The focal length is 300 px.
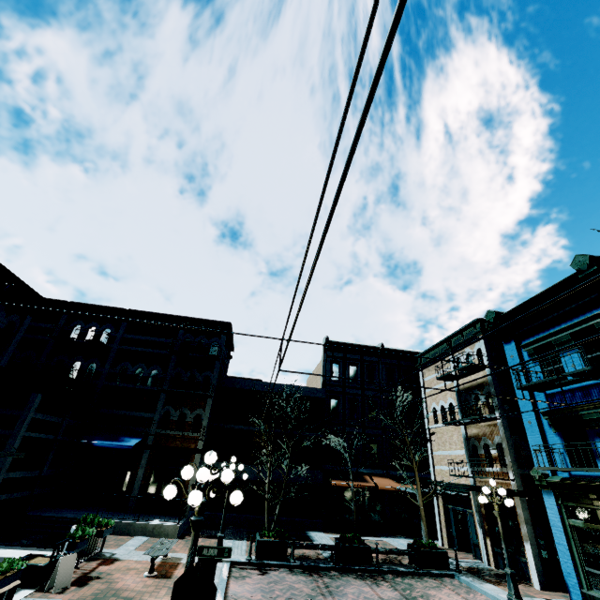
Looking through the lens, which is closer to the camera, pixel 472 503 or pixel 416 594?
pixel 416 594

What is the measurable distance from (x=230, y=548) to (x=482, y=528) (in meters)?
16.2

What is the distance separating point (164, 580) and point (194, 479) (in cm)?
827

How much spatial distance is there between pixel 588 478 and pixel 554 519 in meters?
2.35

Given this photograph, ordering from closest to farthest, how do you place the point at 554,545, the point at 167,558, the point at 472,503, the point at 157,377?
the point at 167,558 < the point at 554,545 < the point at 472,503 < the point at 157,377

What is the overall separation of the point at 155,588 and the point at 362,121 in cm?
1324

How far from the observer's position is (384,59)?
43.7 inches

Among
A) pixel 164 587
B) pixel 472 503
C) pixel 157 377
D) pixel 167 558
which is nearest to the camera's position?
pixel 164 587

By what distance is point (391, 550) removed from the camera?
44.8ft

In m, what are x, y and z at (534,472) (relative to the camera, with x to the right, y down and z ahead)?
(9.60, 7.07, 12.26)

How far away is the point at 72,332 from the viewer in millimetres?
20875

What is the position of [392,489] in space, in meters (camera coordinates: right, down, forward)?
(6.30, 12.95, 20.47)

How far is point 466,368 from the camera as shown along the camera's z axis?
55.3 feet

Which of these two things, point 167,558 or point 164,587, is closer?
point 164,587

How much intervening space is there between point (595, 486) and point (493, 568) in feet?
25.8

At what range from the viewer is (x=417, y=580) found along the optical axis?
12234 mm

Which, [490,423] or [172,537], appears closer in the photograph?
[172,537]

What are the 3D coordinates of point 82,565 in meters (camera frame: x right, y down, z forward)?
(-7.51, 9.20, 10.38)

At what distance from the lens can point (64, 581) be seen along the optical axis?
8539mm

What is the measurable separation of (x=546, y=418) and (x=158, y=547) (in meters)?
16.2

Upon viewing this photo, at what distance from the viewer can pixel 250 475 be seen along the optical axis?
20094mm

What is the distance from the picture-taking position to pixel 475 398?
17344 millimetres

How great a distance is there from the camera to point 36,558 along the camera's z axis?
356 inches
